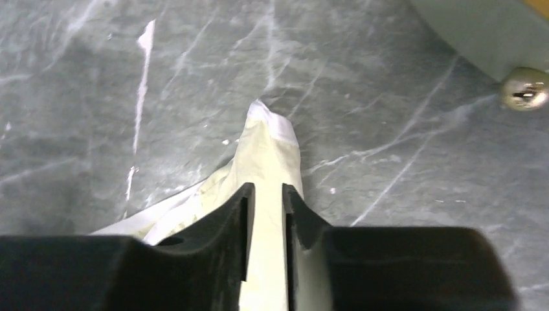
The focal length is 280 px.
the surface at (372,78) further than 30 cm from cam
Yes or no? no
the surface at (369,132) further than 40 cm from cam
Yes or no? no
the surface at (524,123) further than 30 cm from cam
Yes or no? no
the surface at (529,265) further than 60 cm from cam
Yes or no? no
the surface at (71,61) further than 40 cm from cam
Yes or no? no
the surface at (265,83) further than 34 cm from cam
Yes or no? no
